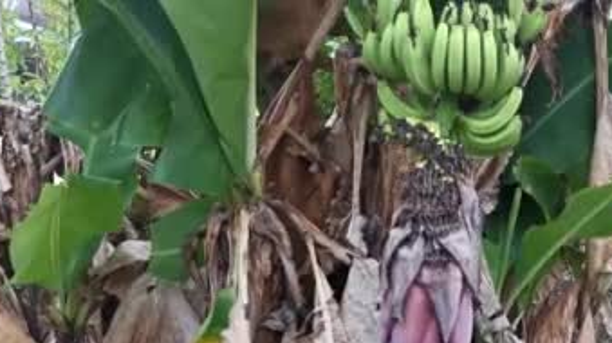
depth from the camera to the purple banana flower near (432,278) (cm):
252.5
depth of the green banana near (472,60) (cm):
249.6
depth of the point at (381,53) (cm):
257.5
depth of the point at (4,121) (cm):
317.8
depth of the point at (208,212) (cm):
281.4
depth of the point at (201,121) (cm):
267.2
